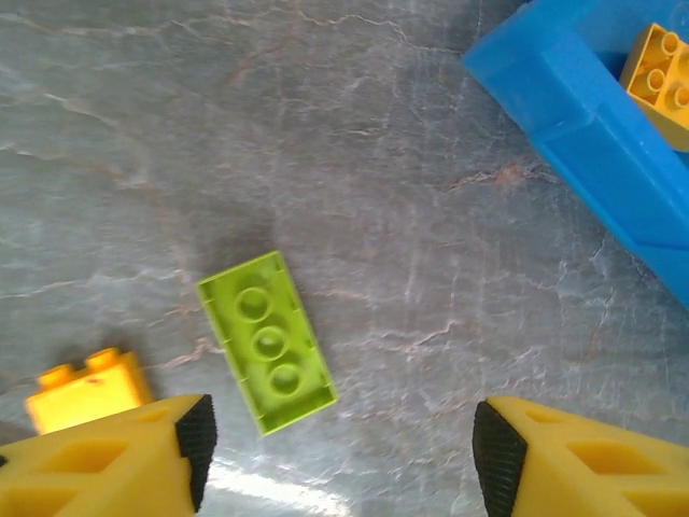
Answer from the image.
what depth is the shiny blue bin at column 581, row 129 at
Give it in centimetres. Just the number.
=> 14.3
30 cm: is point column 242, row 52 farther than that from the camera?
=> No.
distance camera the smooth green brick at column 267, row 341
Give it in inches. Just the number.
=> 6.3
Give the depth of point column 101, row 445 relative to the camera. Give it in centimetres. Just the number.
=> 7.0
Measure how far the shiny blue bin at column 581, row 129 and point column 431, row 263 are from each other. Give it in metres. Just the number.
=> 0.075
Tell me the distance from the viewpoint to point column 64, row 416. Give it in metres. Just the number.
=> 0.140
